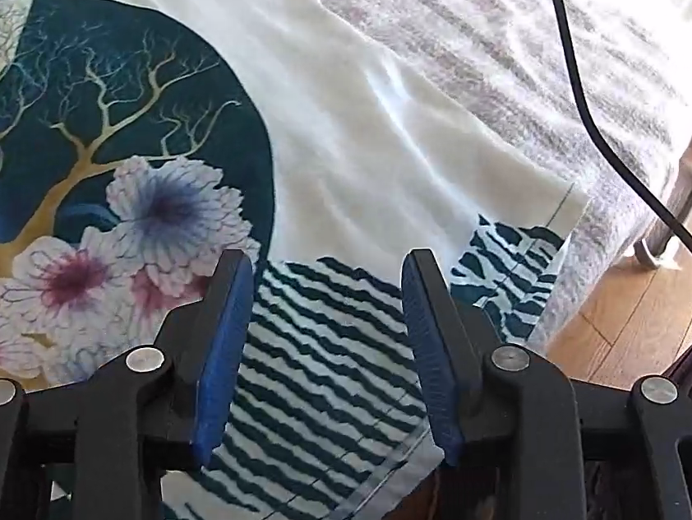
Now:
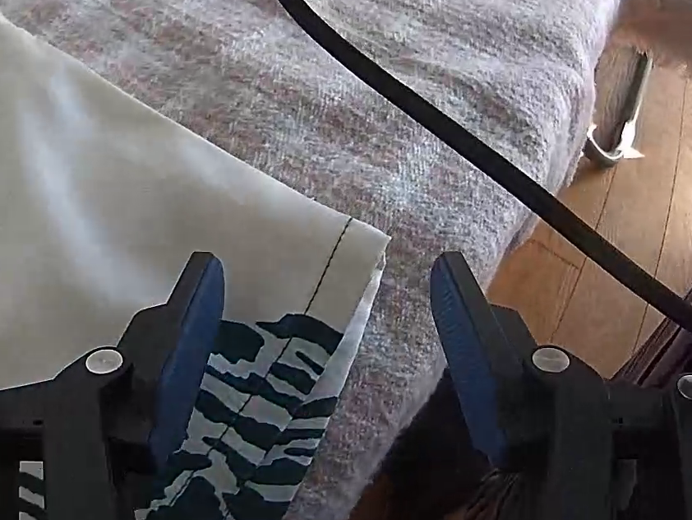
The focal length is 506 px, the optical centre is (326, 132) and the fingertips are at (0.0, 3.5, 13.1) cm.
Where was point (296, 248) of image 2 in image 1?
[543, 194]
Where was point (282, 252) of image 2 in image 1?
[535, 194]
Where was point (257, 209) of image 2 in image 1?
[526, 169]
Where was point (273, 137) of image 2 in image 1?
[517, 138]
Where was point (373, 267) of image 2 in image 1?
[580, 214]
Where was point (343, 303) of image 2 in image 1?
[566, 226]
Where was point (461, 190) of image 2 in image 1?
[611, 195]
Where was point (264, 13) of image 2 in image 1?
[500, 65]
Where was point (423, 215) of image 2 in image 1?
[594, 201]
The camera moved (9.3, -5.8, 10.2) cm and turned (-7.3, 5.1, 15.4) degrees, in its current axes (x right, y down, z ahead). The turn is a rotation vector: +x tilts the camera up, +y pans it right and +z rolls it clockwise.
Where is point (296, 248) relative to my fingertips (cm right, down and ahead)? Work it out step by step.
Match in image 1: (543, 194)
Lens distortion: too large to triangulate
Estimated depth ≈ 13.6 cm
Right of the camera = (x - centre x) × depth / focal length = (296 - 326) × 13.6 / 506 = -0.8 cm
Down from the camera = (y - centre y) × depth / focal length = (248 - 132) × 13.6 / 506 = 3.1 cm
From the fingertips = (right, down, depth) - fingertips = (-0.8, 3.1, 13.6) - (0.0, 3.5, 13.1) = (-0.8, -0.4, 0.5) cm
Between the fingers? maybe
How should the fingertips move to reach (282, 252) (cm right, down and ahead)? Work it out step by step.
Match in image 1: (535, 194)
Lens distortion: too large to triangulate
Estimated depth ≈ 13.7 cm
Right of the camera = (x - centre x) × depth / focal length = (282 - 326) × 13.7 / 506 = -1.2 cm
Down from the camera = (y - centre y) × depth / focal length = (252 - 132) × 13.7 / 506 = 3.2 cm
From the fingertips = (right, down, depth) - fingertips = (-1.2, 3.2, 13.7) - (0.0, 3.5, 13.1) = (-1.2, -0.3, 0.6) cm
Between the fingers? maybe
